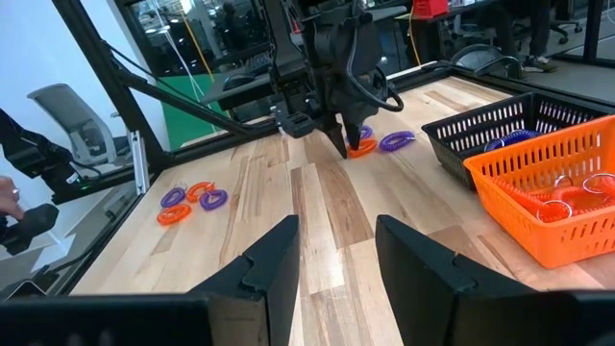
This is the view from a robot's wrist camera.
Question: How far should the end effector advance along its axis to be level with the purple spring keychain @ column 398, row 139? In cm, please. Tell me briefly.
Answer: Close to 40.0 cm.

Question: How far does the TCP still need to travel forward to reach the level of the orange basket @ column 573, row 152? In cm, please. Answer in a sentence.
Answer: That'd be 19.9 cm.

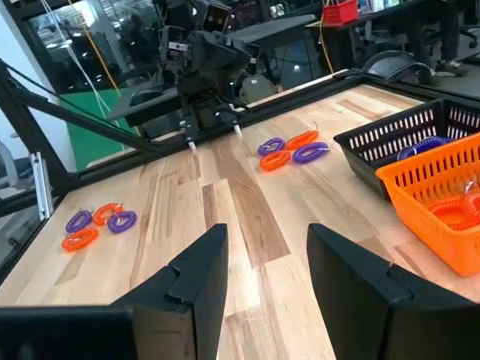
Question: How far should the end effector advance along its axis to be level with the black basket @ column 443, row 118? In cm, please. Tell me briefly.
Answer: Close to 32.1 cm.

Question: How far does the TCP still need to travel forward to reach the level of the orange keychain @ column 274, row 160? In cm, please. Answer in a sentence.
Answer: That'd be 41.4 cm.

